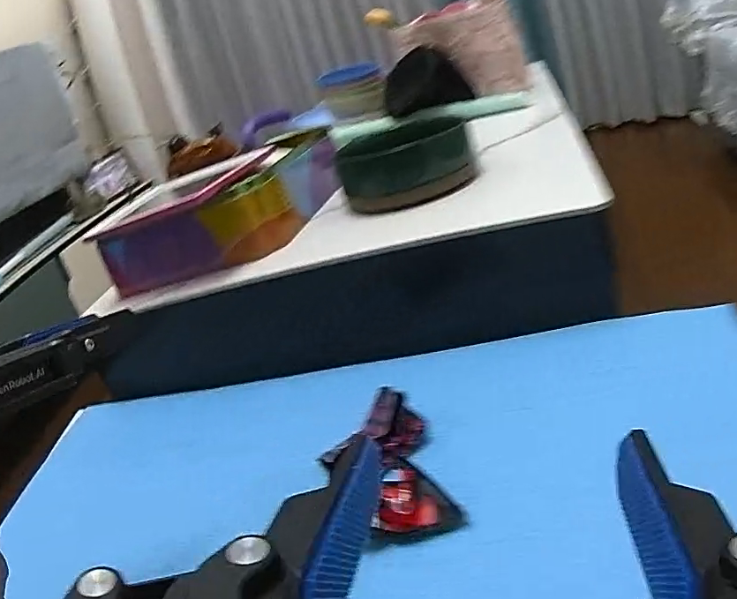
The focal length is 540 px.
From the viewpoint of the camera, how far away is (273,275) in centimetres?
47.4

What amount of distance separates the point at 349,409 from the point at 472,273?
147mm

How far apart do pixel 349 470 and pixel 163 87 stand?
2228 millimetres

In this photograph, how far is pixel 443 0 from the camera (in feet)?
6.258

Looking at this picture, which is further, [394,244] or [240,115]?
[240,115]

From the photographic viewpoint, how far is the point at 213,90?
2312 mm

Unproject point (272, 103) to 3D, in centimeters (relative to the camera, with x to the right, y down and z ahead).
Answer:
(-46.0, -86.1, 229.8)

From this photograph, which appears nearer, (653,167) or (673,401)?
(673,401)

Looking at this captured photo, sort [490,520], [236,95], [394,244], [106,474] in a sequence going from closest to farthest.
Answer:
[490,520] → [394,244] → [106,474] → [236,95]

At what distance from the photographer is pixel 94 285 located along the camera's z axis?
160.7 cm

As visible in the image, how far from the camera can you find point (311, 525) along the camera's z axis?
87mm

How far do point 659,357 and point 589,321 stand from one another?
0.081 metres

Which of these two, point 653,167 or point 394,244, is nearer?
point 394,244

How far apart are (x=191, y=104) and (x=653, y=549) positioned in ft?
7.834

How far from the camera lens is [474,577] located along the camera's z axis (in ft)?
0.848

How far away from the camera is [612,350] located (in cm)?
37.3

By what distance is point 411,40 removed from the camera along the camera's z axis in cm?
87.5

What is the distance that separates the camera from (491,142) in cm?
63.1

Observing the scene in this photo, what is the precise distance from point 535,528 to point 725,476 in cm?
11.3

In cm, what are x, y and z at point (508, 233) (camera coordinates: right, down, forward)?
(10.6, -5.1, 40.3)

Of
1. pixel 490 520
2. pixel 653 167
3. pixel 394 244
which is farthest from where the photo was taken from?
pixel 653 167

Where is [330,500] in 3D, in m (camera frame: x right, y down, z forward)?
(-0.008, 0.036, 0.094)

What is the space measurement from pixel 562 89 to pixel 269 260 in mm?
1870
